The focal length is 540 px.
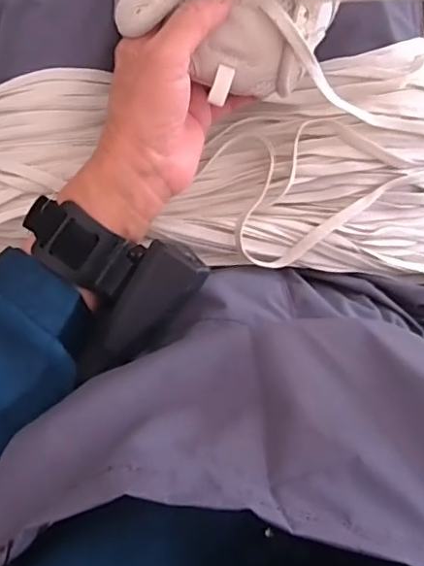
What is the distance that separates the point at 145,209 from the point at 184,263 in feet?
0.129

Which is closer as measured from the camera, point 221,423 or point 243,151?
point 221,423

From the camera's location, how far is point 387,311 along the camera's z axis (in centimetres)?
38.3

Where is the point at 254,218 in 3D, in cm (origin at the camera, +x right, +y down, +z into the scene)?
(2.7, -4.3, 35.7)

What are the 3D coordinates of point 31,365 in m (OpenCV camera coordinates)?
(-0.095, 0.043, 0.282)

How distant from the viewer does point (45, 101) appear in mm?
325

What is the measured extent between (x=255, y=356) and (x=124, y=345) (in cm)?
7.1

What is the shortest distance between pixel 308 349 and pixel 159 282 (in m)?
0.084

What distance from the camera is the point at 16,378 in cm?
27.9

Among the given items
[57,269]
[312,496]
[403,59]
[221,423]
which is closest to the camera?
[312,496]

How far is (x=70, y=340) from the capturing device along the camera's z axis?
1.063 feet

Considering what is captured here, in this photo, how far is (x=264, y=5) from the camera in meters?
0.289

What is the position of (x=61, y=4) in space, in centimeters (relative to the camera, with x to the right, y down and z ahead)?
(-9.4, -17.6, 31.5)

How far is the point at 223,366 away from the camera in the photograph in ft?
0.913

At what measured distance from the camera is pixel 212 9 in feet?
0.903

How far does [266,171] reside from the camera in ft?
1.166

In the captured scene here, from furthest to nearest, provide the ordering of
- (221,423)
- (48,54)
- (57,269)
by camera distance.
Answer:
(48,54) > (57,269) > (221,423)

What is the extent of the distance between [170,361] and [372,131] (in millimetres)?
201

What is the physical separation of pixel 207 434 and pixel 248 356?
0.191 feet

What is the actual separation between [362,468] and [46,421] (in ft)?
0.448

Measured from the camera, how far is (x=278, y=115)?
0.369 metres

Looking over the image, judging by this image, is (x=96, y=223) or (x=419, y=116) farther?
(x=419, y=116)

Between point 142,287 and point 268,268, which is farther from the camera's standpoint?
point 268,268
